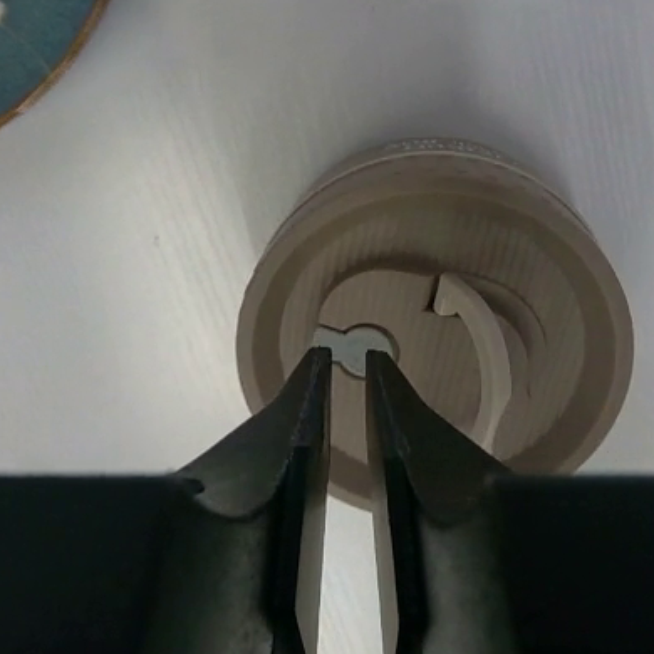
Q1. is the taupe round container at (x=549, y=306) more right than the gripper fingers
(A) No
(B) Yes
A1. (B)

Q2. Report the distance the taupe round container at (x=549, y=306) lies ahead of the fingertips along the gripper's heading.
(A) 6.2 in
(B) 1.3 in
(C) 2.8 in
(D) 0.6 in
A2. (B)

